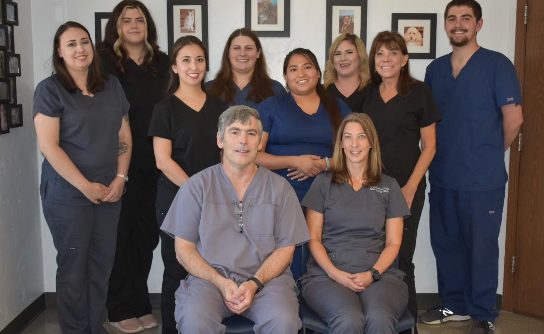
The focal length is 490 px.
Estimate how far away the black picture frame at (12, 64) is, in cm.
277.0
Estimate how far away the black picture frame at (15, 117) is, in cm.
287.3
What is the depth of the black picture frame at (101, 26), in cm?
326.0
